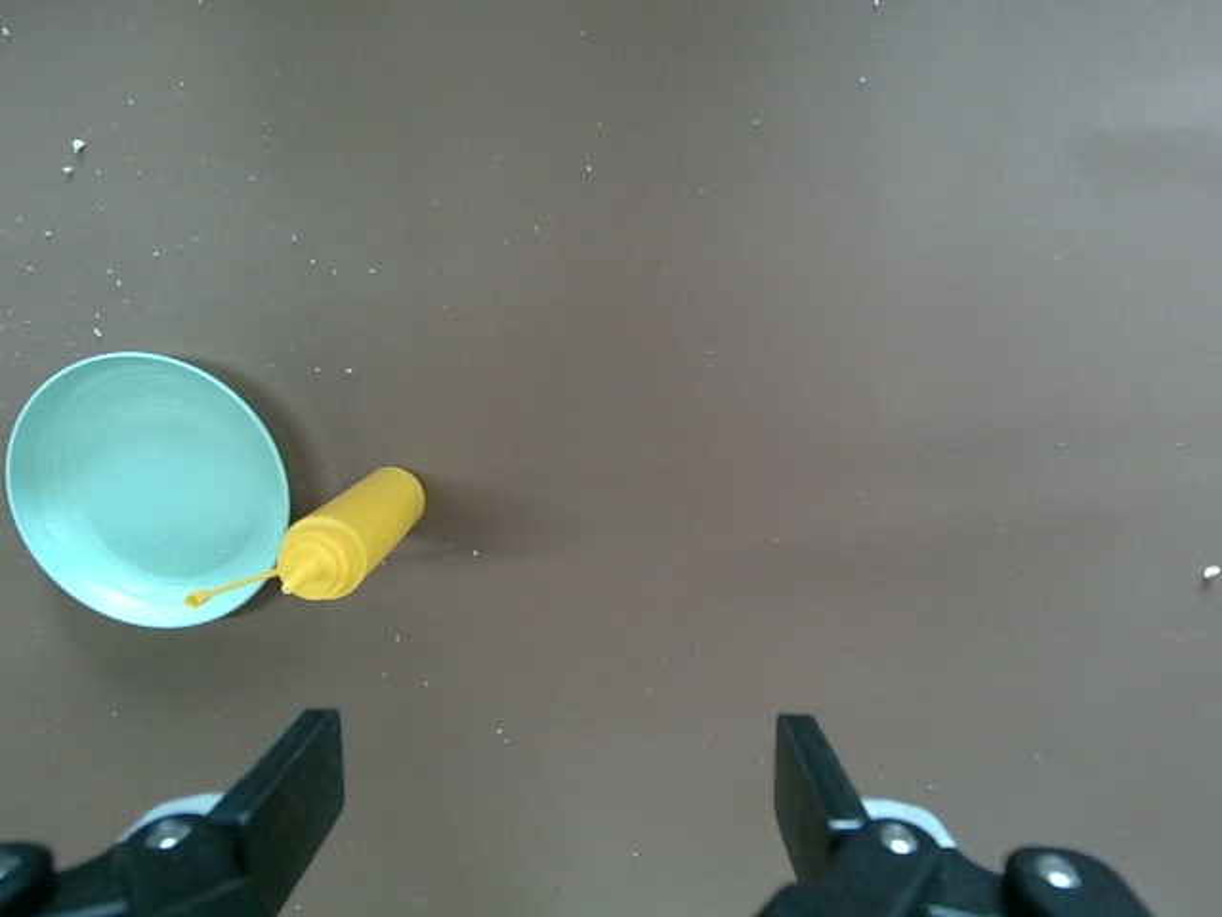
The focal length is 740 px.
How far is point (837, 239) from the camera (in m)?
0.496
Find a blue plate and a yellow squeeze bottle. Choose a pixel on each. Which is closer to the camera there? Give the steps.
Blue plate: at (146, 482), depth: about 53.1 cm
Yellow squeeze bottle: at (333, 545), depth: about 39.0 cm
Comparison: 39.0 < 53.1
Closer: yellow squeeze bottle
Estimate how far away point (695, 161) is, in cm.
48.7
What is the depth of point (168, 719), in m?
0.575
